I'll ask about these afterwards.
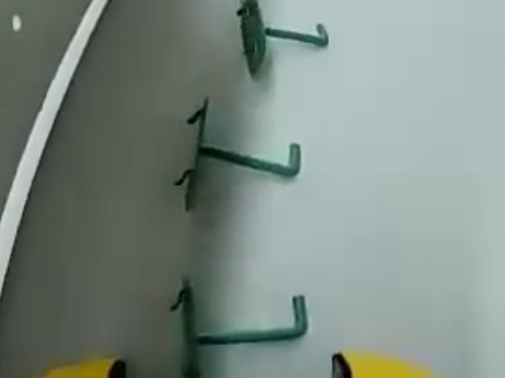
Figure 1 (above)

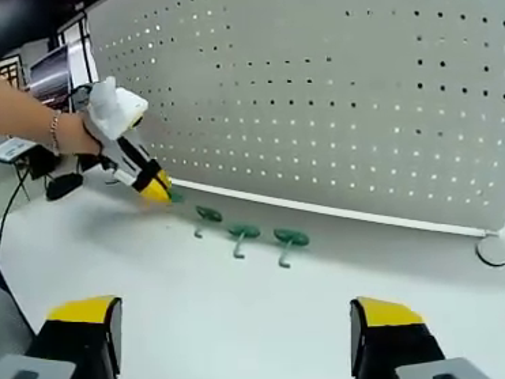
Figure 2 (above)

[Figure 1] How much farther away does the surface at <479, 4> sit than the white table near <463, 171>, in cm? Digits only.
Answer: 5.3
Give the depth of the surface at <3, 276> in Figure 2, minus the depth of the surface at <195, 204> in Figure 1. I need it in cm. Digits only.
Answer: 15.8
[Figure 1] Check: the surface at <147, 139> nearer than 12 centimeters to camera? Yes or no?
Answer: No.
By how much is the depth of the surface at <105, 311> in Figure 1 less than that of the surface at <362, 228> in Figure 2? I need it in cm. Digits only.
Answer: 22.4
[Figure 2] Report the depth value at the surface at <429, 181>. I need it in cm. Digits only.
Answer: 29.7
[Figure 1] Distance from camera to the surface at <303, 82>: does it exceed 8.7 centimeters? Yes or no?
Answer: Yes.
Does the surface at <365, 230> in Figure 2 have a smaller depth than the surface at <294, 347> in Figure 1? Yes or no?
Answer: No.
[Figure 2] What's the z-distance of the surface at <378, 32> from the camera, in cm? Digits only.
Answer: 24.8
